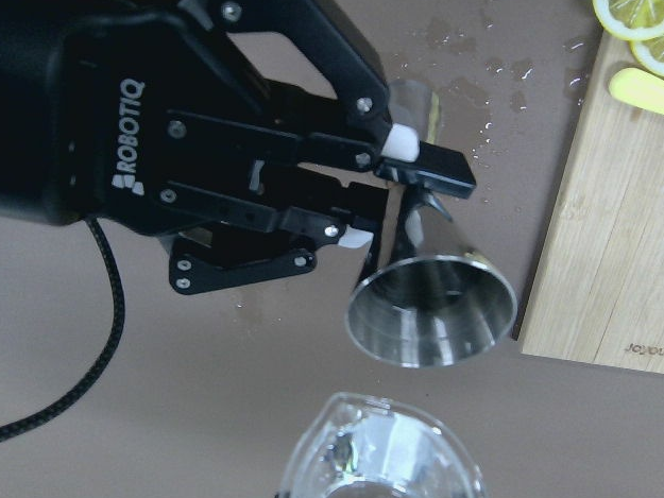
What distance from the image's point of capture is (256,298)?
491mm

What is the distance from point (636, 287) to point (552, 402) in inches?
6.09

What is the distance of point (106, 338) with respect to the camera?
55.3 centimetres

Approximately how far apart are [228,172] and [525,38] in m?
0.272

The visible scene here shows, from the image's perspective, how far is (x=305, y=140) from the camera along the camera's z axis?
6.24 inches

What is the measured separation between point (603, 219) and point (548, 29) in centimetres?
14.7

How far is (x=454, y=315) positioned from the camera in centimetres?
18.2

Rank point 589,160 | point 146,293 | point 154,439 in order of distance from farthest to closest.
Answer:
point 154,439, point 146,293, point 589,160

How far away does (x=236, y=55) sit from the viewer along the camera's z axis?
0.151 metres

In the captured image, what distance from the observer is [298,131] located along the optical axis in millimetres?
157

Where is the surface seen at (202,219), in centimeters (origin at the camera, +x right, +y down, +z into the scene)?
(-4.7, -1.1, 17.8)

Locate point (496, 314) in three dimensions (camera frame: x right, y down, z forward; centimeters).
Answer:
(5.6, 2.2, 16.8)

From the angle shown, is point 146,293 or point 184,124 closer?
point 184,124

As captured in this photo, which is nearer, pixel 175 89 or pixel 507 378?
pixel 175 89

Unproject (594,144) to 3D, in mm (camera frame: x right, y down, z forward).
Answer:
(188, -75, 352)

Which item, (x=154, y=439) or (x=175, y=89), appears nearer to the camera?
(x=175, y=89)

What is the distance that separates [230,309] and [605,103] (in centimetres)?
37.4

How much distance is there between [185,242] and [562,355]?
36.9 centimetres

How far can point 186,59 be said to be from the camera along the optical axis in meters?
0.144

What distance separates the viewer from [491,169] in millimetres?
390

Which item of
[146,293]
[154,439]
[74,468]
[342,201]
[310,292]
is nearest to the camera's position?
[342,201]

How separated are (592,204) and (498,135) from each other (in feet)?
0.288

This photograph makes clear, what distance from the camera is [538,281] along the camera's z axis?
1.361ft
